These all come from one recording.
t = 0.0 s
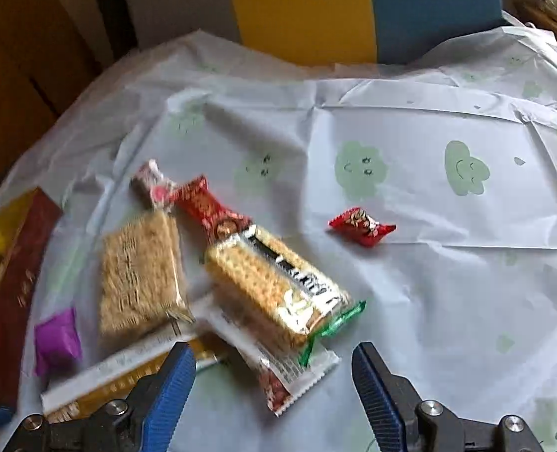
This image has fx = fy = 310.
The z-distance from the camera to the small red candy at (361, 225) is 203 millimeters.
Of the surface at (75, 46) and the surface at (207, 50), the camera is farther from the surface at (75, 46).
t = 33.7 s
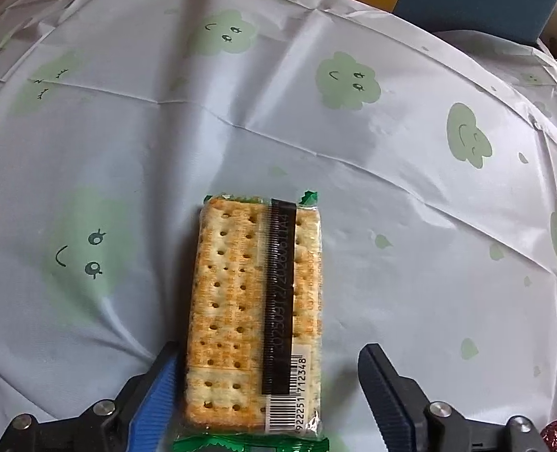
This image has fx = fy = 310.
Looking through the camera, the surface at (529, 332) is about 133 millimeters away.
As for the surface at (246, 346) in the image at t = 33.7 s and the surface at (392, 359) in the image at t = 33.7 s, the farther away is the surface at (392, 359) in the image at t = 33.7 s.
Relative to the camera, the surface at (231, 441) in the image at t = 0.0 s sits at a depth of 145 millimeters.
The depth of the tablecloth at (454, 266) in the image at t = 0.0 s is 183 millimeters.
